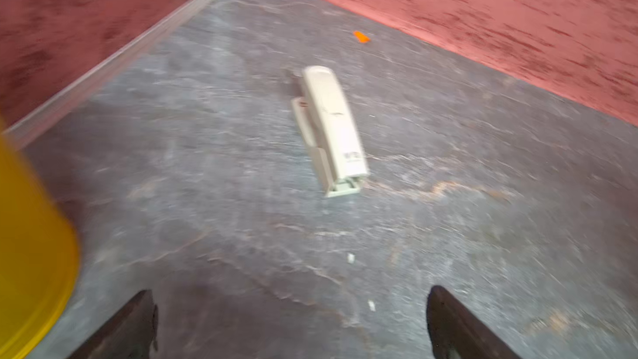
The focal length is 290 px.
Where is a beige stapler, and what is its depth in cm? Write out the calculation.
Location: (332, 129)
Edges: (306, 67), (350, 193)
Apparent size = sqrt((350 - 306)**2 + (193 - 67)**2) = 133 px
Physical size ~ 10.5 cm
Depth = focal length * physical size / apparent size = 290 * 10.5 / 133 = 22.9 cm
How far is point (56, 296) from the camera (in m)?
0.146
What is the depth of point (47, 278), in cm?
13.9
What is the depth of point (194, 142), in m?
0.237
